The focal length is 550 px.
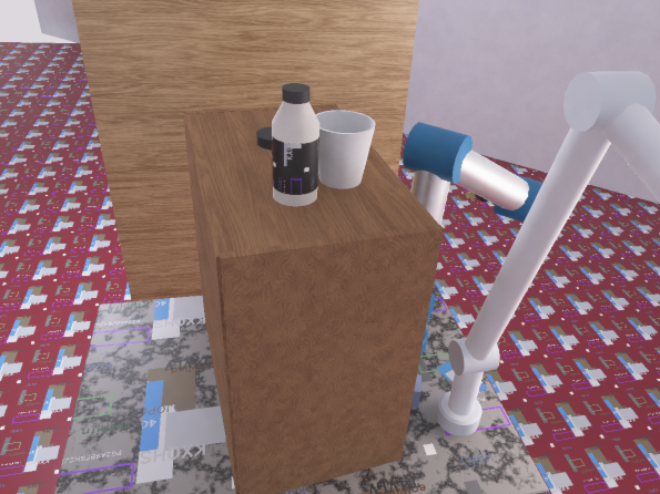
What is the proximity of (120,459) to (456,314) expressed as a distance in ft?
4.769

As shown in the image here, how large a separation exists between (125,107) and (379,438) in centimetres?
90.4

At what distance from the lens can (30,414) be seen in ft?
5.356

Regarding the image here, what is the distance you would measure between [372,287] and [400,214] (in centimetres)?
9.2

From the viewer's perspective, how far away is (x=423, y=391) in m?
0.965

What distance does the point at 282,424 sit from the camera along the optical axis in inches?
28.28

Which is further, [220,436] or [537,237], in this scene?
[220,436]

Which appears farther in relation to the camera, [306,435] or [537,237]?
[306,435]

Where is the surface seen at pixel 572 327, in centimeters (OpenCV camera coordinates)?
(91.5, 30.4, 202.1)

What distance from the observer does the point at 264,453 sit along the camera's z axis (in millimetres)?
740

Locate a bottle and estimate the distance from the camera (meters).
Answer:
(295,147), 0.601 meters

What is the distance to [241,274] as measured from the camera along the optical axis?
56.7 cm

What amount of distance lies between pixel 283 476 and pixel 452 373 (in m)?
0.373

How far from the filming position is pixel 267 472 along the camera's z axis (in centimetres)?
76.5

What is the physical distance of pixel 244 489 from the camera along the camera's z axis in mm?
770

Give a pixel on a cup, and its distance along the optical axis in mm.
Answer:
(343, 147), 643 mm

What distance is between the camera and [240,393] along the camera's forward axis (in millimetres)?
663

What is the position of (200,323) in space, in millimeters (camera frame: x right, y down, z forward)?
(-250, 150, 1090)
